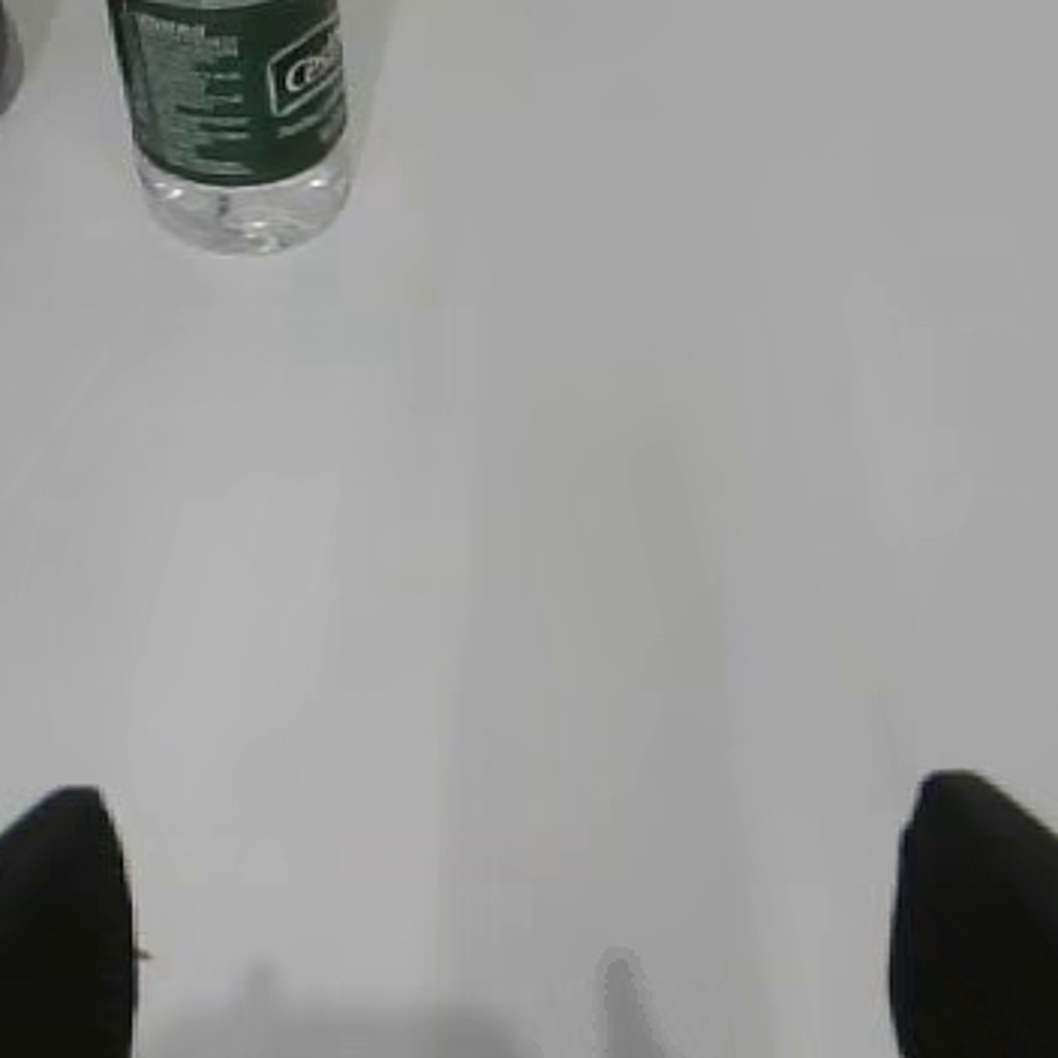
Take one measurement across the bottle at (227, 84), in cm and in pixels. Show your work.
Physical size: about 5.3 cm
Edge pixels: (127, 92), (343, 75)
Size in pixels = sqrt((343 - 127)^2 + (92 - 75)^2) = 217 px
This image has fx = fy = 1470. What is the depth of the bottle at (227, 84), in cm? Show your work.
Distance = focal length * physical size / size in pixels = 1470 * 5.3 / 217 = 35.9 cm
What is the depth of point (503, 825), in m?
0.307
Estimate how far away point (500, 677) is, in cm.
32.7
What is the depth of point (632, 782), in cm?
31.4
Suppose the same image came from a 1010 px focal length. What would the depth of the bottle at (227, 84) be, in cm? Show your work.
Distance = focal length * physical size / size in pixels = 1010 * 5.3 / 217 = 24.7 cm
